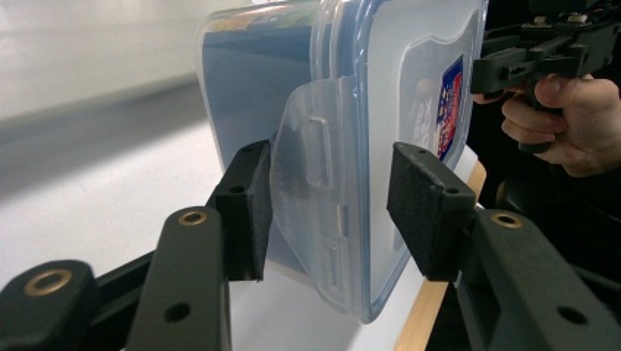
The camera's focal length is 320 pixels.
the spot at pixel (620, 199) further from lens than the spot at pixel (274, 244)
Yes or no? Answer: Yes.
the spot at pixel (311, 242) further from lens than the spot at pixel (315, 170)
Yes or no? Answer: Yes.
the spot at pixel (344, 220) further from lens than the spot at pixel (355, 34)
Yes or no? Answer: Yes.
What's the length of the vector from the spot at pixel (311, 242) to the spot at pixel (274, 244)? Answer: Roughly 3.1 centimeters.
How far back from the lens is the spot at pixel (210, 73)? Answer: The camera is 13.3 centimeters from the spot at pixel (210, 73).
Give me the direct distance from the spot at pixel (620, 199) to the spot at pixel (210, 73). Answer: Straight line: 35.2 centimeters.
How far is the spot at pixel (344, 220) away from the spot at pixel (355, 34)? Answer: roughly 6.4 centimeters
